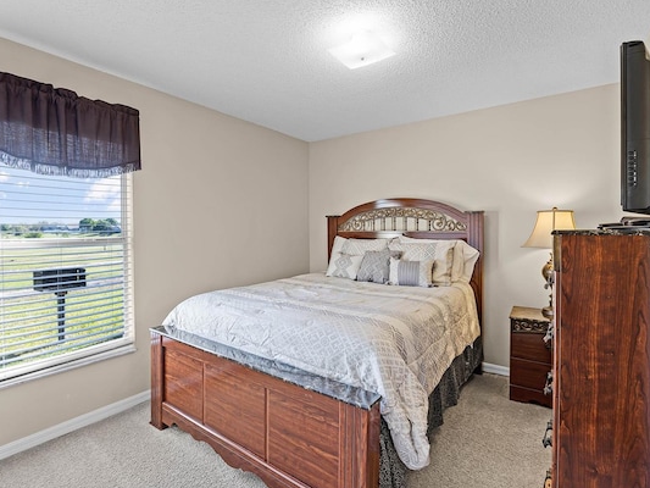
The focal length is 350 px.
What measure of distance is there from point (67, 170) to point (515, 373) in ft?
12.0

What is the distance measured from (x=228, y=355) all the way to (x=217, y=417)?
41 cm

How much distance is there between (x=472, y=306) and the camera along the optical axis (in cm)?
329

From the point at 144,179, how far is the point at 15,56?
107 centimetres

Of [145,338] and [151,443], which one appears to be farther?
[145,338]

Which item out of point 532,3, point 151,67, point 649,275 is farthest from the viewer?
point 151,67

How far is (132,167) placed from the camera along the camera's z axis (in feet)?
8.78

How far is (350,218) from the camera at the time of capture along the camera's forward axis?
437 centimetres

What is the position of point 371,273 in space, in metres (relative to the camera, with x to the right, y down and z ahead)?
(0.43, 0.29, 3.41)

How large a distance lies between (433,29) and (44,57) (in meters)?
2.53

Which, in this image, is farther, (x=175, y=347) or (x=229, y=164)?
(x=229, y=164)

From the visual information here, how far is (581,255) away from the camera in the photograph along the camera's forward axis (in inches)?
39.2

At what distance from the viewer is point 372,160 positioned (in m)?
4.25

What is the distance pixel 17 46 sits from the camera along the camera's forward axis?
2.12m

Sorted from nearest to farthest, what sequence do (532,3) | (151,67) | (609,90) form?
(532,3)
(151,67)
(609,90)

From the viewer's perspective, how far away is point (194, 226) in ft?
10.6

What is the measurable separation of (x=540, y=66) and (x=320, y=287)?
7.80 ft

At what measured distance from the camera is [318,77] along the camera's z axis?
277 centimetres

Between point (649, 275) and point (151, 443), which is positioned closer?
point (649, 275)

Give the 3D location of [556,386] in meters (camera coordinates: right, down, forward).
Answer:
(0.64, 0.39, 1.02)

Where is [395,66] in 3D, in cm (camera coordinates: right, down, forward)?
(51, -131, 264)

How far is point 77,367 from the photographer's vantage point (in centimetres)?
239

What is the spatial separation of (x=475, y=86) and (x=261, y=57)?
178 cm
